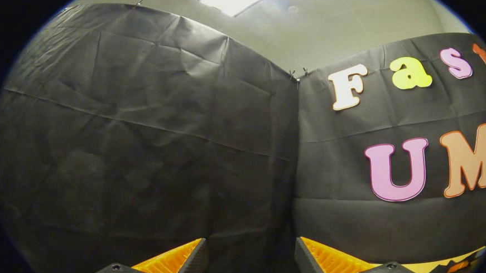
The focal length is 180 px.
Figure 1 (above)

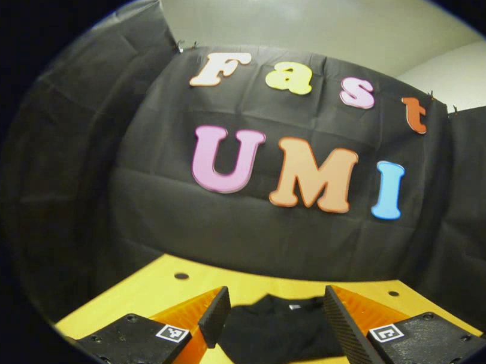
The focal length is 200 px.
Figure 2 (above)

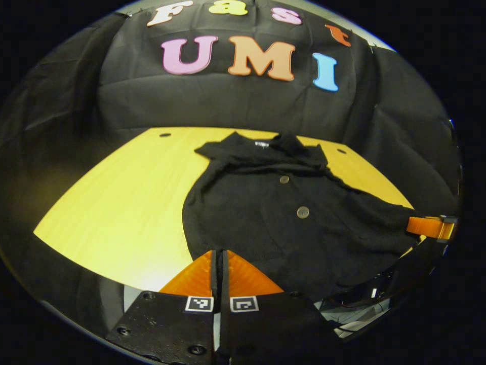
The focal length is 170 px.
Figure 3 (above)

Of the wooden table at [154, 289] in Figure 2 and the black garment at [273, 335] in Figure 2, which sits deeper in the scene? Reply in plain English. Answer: For the wooden table at [154, 289] in Figure 2 versus the black garment at [273, 335] in Figure 2, the deeper object is the wooden table.
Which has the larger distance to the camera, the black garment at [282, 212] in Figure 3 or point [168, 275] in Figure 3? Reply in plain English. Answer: Seen from the camera, of the black garment at [282, 212] in Figure 3 and point [168, 275] in Figure 3 the further one is the black garment at [282, 212] in Figure 3.
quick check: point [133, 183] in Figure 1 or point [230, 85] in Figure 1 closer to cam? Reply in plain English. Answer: Of point [133, 183] in Figure 1 and point [230, 85] in Figure 1, nearest the camera position is point [133, 183] in Figure 1.
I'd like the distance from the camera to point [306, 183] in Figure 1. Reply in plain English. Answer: Point [306, 183] in Figure 1 sits 86.3cm from the camera.
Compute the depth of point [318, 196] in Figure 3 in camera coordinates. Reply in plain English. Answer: The distance from the camera to point [318, 196] in Figure 3 is 33.2cm.
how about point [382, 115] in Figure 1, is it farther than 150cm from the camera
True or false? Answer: False.
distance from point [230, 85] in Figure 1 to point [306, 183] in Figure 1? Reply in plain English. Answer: Point [230, 85] in Figure 1 and point [306, 183] in Figure 1 sit about 67.0cm from each other.
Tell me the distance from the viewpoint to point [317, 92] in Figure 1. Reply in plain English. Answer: Measured from the camera, point [317, 92] in Figure 1 is 99.9cm away.
